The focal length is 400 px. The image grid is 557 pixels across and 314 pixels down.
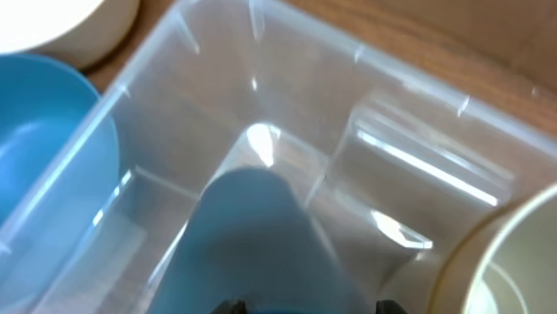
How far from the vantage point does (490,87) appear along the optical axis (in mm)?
313

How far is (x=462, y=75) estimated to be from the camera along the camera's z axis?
318mm

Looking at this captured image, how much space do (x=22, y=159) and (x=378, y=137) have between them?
279mm

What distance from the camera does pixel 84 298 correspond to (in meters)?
0.291

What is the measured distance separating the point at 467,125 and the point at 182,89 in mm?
145

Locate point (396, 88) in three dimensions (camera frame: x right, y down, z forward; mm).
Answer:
(53, -31, 180)

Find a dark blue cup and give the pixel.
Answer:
(245, 264)

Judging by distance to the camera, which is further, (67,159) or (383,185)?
(383,185)

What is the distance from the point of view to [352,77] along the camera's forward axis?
193 mm

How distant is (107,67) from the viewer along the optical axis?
352mm

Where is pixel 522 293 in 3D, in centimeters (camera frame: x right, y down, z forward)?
(12.6, 7.0, 19.6)

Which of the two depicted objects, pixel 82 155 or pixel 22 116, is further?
pixel 22 116

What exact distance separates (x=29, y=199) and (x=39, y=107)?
0.174 m

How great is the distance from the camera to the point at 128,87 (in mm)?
187

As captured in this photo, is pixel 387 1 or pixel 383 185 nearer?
pixel 383 185

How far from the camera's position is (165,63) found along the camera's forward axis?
0.200m

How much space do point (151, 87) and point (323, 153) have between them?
13.2 centimetres

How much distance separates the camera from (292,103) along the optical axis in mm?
256
